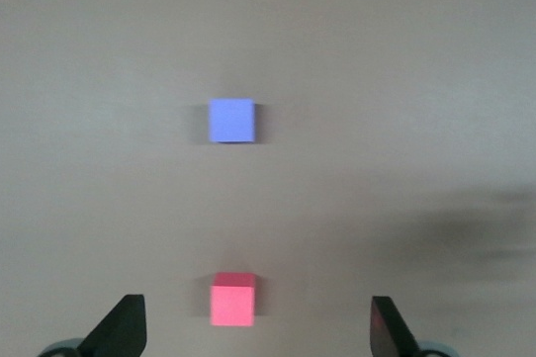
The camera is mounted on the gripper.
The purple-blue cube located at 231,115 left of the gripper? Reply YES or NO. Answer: YES
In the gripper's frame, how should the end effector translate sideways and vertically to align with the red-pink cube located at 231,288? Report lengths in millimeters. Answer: left by 65, down by 144
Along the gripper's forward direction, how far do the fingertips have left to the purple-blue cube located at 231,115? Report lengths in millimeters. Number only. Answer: 392
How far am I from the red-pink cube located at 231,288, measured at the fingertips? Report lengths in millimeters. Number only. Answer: 426
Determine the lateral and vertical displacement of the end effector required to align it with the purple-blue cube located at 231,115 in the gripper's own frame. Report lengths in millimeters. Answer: left by 62, up by 111
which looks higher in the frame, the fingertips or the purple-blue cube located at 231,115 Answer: the purple-blue cube located at 231,115
